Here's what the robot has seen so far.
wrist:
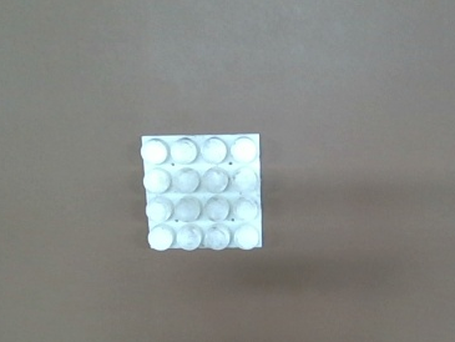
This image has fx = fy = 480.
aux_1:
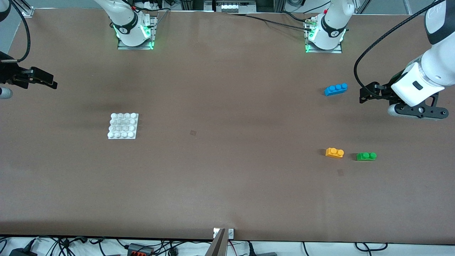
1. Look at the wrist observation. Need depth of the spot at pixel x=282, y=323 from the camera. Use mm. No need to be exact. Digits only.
552
